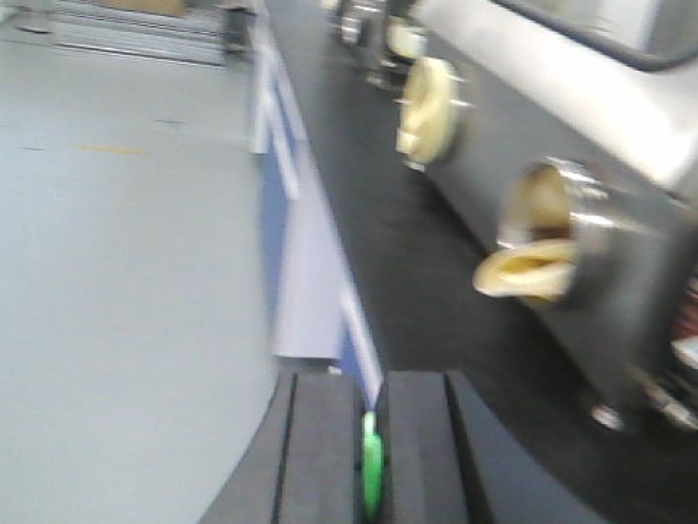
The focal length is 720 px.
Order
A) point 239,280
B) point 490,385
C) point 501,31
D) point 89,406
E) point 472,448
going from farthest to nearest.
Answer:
1. point 239,280
2. point 89,406
3. point 501,31
4. point 490,385
5. point 472,448

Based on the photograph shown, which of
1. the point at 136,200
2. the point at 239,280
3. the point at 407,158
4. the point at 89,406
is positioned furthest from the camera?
the point at 136,200

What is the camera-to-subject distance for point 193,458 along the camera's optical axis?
1537mm

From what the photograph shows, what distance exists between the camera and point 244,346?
1911mm

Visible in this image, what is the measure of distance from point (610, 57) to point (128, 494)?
1.22 meters

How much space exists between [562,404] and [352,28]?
125.2cm

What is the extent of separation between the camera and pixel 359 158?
1.16 metres

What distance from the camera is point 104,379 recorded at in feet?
5.61

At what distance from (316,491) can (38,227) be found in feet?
7.89

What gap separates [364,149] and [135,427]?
830 mm

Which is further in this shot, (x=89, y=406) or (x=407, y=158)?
(x=89, y=406)

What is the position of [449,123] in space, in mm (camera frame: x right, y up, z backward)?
(134, 185, -943)

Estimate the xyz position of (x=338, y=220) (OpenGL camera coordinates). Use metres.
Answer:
(-0.014, 0.055, -0.939)

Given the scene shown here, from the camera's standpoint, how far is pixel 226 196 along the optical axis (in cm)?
273.2

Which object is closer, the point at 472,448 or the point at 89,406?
the point at 472,448

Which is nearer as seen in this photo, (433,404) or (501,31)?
(433,404)

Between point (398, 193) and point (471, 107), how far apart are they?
20.1 cm

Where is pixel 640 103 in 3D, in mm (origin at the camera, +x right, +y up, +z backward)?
(238, 130, -575)

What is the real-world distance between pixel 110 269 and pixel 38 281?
0.650 ft

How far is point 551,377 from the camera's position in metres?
0.71

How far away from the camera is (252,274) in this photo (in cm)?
224.9

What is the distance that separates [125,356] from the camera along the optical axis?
1.80m

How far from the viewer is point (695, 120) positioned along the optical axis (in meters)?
0.52
